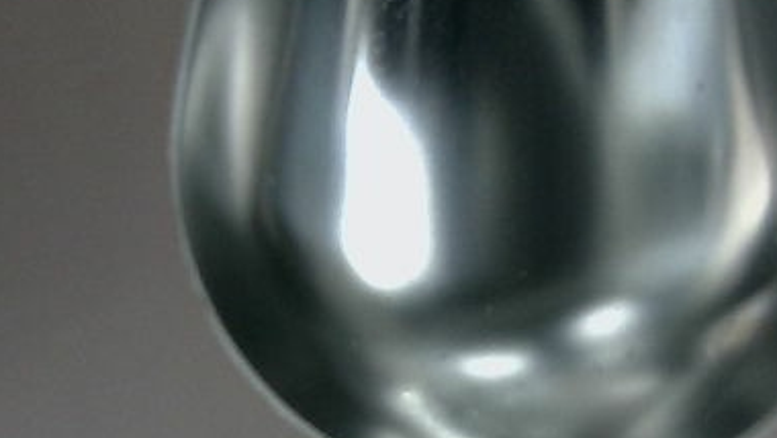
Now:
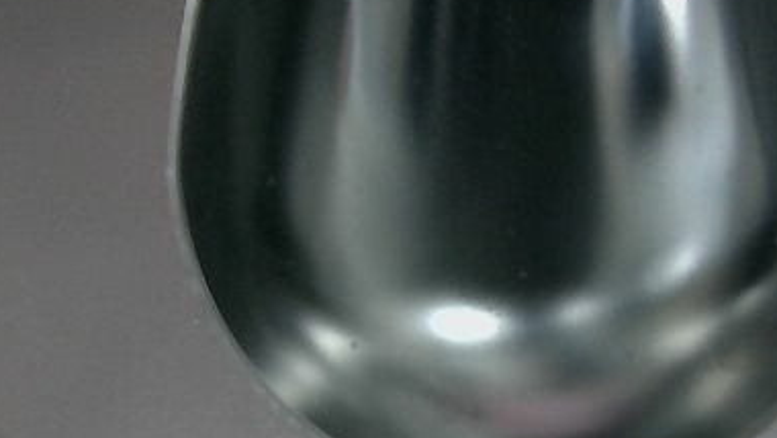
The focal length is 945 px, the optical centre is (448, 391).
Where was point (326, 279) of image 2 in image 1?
moved
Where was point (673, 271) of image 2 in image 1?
moved
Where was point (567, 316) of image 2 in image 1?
moved
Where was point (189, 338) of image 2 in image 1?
out of view
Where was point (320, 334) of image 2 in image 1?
moved
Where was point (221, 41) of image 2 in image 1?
moved
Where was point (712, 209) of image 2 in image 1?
moved
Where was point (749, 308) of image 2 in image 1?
moved
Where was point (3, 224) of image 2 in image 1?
out of view
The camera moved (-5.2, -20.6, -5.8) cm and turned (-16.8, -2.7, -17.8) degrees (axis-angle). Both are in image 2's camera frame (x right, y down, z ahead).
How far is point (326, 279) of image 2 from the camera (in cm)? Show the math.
Match in image 1: it moved, so can't triangulate
Estimated depth: about 13.6 cm
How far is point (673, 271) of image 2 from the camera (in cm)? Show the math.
Match in image 1: it moved, so can't triangulate
Estimated depth: about 13.7 cm
